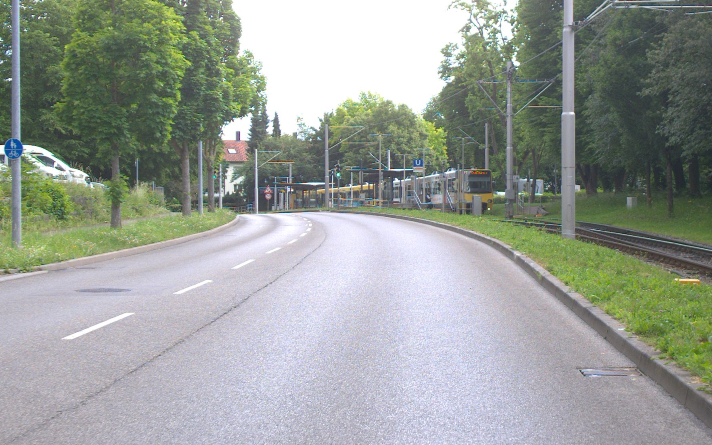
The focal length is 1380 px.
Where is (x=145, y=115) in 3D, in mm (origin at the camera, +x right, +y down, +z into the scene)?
(-5700, -2879, 37473)

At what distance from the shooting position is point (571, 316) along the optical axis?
53.2 ft

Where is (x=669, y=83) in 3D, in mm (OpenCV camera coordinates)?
(13013, -5738, 57432)

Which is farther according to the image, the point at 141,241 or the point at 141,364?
the point at 141,241

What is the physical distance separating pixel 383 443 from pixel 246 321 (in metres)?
7.63

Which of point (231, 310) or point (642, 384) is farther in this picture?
point (231, 310)

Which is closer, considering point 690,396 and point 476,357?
point 690,396

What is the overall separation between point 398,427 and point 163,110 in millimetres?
28548

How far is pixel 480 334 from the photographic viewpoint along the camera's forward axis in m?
14.4

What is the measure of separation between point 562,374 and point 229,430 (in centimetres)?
362

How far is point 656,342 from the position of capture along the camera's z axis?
1244cm

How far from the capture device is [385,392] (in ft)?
34.0

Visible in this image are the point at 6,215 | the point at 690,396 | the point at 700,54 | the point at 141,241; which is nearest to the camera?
the point at 690,396

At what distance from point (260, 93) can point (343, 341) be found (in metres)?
49.3

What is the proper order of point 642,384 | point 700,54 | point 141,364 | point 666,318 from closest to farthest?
point 642,384, point 141,364, point 666,318, point 700,54

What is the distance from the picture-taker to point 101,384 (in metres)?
10.6

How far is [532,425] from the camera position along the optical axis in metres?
8.98

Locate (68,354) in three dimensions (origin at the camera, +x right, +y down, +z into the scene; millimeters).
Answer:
(-2626, 1200, 12646)

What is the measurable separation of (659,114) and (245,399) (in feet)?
164

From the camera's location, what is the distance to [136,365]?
11.9 meters

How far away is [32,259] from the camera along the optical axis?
25.4 m

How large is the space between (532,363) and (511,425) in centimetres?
304

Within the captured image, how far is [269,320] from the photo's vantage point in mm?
15959
